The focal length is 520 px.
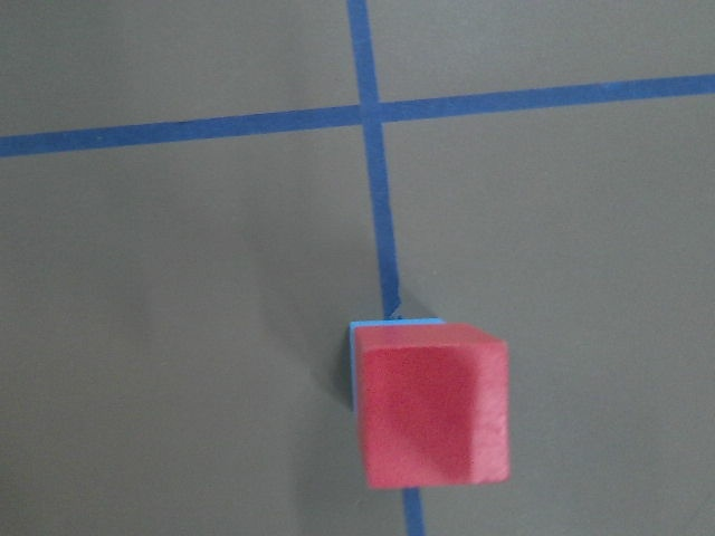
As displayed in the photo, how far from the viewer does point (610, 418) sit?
28.0cm

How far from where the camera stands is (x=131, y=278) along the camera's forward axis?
0.867 feet

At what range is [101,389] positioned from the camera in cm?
26.6

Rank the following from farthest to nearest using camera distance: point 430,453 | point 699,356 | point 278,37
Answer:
1. point 699,356
2. point 278,37
3. point 430,453

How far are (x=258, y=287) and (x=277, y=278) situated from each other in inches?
0.43

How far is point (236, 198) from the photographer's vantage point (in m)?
0.27

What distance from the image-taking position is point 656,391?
280 mm

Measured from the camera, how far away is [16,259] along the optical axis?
0.26 m

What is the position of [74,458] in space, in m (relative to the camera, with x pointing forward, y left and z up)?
(0.268, 0.147, -0.098)

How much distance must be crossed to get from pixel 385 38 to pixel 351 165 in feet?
0.22

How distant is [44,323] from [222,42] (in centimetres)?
16.8

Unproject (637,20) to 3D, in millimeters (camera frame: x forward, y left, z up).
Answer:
(269, -146, 130)

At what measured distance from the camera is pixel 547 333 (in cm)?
27.6

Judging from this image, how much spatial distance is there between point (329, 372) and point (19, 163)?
0.617 ft

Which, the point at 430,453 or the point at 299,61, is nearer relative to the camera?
the point at 430,453

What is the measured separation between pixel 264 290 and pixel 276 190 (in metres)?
0.05

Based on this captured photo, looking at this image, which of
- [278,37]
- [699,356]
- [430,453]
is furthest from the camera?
[699,356]

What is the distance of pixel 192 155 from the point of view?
262mm

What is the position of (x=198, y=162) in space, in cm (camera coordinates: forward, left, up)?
(26.3, 8.1, 5.5)

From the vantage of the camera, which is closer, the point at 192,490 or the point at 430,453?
the point at 430,453

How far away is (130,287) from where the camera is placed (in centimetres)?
26.4

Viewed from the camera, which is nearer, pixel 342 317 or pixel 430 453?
pixel 430 453

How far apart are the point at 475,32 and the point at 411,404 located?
0.639 feet
